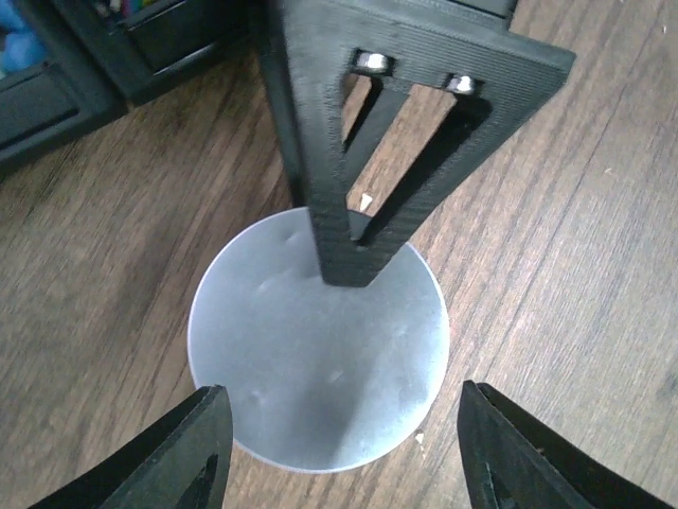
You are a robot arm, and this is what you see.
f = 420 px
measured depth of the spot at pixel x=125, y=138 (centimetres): 19.4
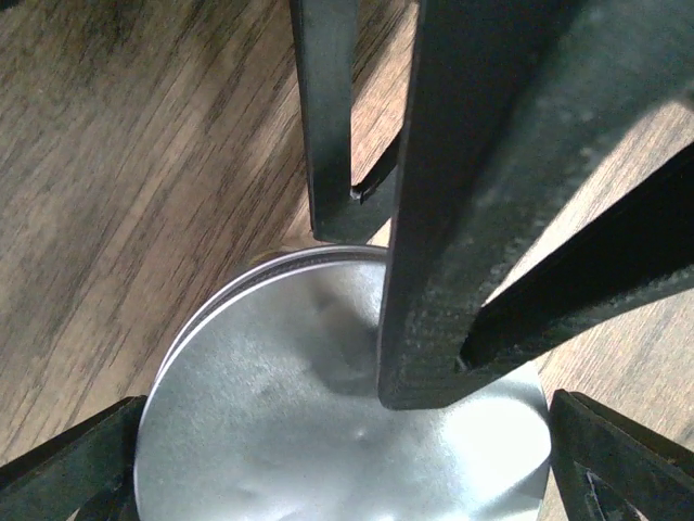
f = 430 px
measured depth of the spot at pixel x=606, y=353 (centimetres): 17.8
